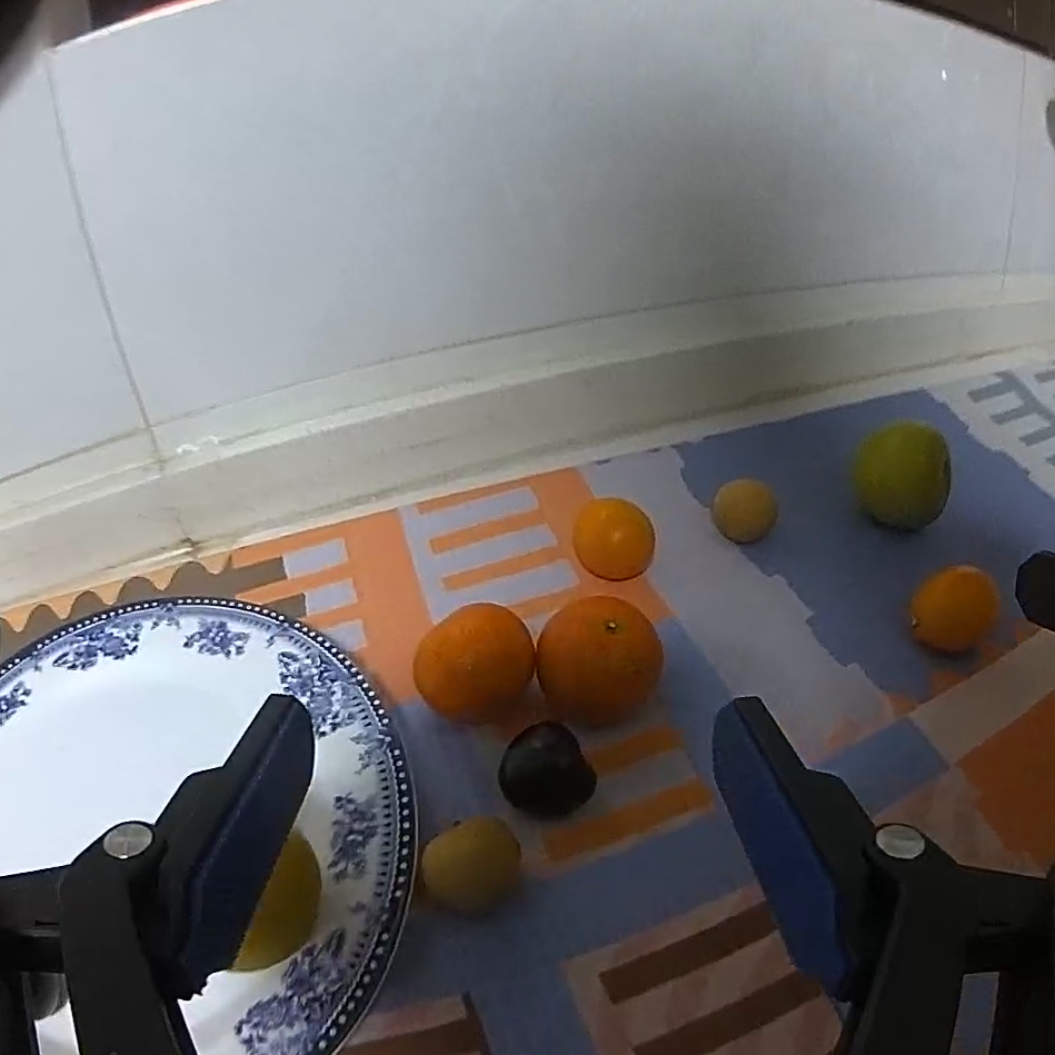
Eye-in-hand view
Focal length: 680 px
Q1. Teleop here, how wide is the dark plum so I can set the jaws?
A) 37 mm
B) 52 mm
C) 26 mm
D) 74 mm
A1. C)

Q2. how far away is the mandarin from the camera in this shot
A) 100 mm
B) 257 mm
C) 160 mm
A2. B)

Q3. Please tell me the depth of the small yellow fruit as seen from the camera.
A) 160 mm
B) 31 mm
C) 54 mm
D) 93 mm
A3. A)

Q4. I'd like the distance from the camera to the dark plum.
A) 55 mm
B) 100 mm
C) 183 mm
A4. C)

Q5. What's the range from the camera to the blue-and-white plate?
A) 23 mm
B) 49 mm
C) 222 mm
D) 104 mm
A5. C)

